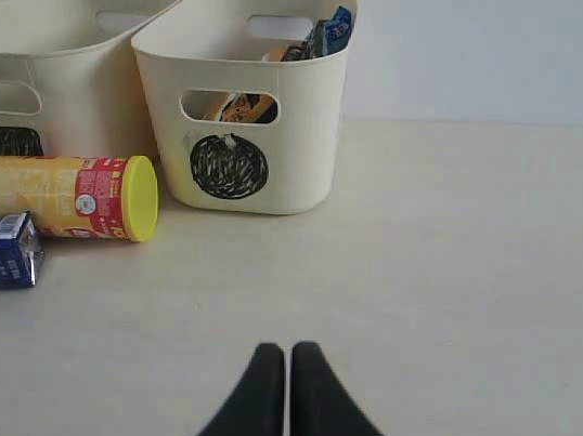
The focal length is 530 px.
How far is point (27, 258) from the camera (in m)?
0.398
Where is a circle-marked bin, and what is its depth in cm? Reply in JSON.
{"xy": [201, 48], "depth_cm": 58.7}
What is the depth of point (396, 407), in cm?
31.8
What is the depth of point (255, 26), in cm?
62.1
